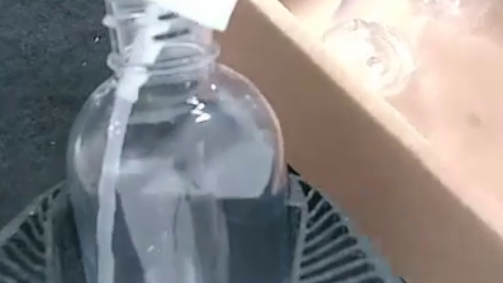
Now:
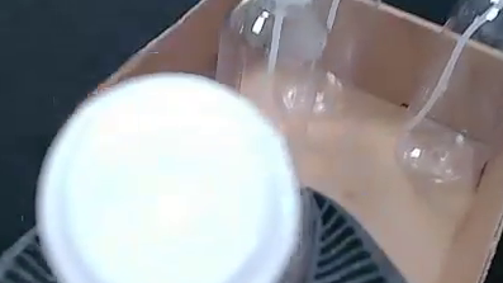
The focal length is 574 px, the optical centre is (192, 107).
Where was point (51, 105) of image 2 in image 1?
out of view
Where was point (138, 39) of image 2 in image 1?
out of view
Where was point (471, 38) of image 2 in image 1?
out of view
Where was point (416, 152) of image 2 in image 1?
out of view
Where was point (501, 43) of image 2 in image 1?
out of view
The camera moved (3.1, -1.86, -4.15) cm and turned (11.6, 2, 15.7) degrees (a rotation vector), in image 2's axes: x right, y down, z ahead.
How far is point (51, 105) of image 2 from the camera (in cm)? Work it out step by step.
In image 1: out of view, so can't triangulate
Depth by eye: about 28.9 cm
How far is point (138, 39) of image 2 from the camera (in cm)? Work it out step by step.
In image 1: out of view, so can't triangulate
Depth by eye: about 32.3 cm
